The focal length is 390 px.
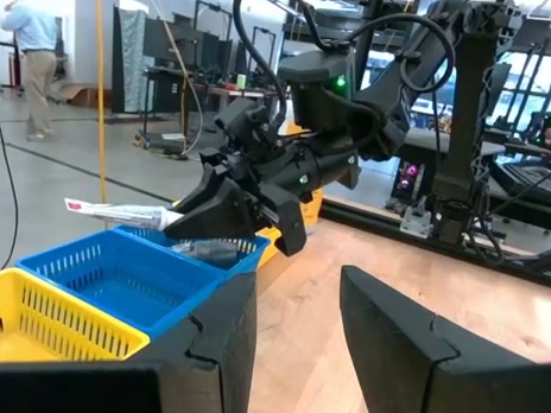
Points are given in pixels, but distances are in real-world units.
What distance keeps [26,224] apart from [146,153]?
229.7 cm

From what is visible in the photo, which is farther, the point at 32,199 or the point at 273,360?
the point at 32,199

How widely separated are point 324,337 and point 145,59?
442.4 centimetres

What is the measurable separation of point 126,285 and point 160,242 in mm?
93

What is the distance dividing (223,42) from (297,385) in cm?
442.6

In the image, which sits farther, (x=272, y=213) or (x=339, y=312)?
(x=339, y=312)

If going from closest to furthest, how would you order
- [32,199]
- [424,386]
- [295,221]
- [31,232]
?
[424,386], [295,221], [31,232], [32,199]

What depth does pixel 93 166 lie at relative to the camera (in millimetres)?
3608

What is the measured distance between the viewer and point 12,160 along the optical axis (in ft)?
11.137

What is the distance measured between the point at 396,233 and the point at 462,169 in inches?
6.28

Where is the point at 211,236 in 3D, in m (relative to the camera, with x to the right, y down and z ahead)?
(-0.060, 0.028, 0.358)

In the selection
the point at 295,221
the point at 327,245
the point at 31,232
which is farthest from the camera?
the point at 31,232

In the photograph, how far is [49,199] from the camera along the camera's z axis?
2.724 meters

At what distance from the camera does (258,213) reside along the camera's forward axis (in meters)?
0.350

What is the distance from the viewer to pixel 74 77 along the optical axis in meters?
5.350

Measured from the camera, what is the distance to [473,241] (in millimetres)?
680

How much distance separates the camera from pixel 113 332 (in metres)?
0.278

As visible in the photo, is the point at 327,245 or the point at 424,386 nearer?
the point at 424,386

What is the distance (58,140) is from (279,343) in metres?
4.704

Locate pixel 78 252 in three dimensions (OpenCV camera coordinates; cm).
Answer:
(-20.0, 4.7, 38.2)

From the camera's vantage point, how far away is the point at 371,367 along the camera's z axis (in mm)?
84

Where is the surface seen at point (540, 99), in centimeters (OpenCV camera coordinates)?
(269.9, -109.3, 400.2)

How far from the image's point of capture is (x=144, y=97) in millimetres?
4390
